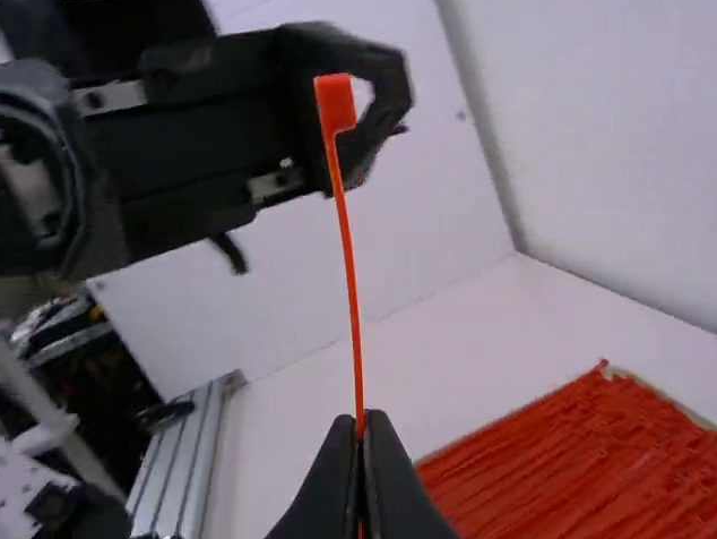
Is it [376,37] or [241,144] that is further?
[376,37]

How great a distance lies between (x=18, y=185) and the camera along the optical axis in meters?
0.130

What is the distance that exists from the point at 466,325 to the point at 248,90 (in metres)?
0.646

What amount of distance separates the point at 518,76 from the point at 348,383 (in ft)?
1.863

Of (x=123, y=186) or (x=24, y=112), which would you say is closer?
(x=24, y=112)

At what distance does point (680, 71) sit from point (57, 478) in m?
0.709

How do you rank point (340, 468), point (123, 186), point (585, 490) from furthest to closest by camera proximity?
point (585, 490)
point (123, 186)
point (340, 468)

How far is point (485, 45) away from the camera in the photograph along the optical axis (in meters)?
0.754

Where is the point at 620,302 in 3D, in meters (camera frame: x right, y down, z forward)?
(0.384, 0.049, 0.645)

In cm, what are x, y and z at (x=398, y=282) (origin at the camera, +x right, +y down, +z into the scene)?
(8.0, 2.6, 88.8)

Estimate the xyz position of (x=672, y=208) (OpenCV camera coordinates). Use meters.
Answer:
(0.383, -0.074, 0.537)

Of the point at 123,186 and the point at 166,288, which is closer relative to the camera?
the point at 123,186

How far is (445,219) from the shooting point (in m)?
0.878

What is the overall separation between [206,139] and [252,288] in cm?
68.1

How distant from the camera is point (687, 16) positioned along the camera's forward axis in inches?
16.84

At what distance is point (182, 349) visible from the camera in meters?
0.836

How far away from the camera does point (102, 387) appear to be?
1845 millimetres

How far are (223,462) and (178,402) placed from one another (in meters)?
0.220

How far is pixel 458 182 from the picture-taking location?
866 millimetres

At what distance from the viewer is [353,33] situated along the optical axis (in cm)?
76.6

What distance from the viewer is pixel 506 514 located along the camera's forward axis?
1.357 feet

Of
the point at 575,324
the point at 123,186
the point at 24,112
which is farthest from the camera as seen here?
the point at 575,324

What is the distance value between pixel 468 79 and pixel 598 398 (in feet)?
1.962
